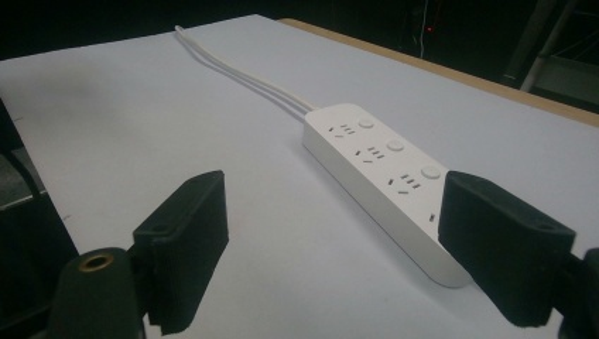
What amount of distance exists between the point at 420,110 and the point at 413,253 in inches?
9.29

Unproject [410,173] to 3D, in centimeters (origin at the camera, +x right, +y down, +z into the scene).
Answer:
(8.9, 0.3, 24.5)

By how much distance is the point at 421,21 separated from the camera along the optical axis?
193.5 cm

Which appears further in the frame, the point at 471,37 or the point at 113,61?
the point at 471,37

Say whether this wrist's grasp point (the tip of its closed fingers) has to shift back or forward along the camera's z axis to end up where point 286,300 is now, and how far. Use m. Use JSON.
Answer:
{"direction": "forward", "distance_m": 0.081}

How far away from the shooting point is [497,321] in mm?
188

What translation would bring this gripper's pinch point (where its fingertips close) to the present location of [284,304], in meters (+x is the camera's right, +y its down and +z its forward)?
(-0.018, 0.078, 0.078)

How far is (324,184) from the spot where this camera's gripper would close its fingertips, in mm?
166

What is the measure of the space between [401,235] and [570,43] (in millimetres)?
1770

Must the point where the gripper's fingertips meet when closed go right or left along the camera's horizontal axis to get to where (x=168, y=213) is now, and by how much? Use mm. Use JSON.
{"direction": "left", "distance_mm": 39}

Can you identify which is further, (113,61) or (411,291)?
(113,61)

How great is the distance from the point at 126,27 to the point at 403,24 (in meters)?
1.79

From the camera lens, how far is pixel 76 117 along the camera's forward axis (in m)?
0.35

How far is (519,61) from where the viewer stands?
159.6 cm

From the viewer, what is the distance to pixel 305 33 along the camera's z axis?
0.63m

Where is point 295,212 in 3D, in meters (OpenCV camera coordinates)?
(-0.003, 0.035, 0.251)

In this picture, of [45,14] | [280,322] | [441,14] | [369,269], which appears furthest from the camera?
[441,14]

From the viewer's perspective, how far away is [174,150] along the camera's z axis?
0.31m

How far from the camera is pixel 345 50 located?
56.2 centimetres

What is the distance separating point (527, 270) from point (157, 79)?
0.47 m

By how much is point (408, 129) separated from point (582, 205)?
0.561 ft

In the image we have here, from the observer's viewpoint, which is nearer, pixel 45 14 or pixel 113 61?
pixel 113 61

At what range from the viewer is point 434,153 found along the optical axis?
322mm

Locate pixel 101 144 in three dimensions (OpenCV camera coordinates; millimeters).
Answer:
(-201, -25, 310)

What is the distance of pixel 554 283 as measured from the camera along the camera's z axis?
0.212 ft

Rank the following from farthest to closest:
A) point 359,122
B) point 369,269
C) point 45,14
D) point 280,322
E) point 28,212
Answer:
point 45,14
point 28,212
point 359,122
point 369,269
point 280,322

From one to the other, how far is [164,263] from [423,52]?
88.83 inches
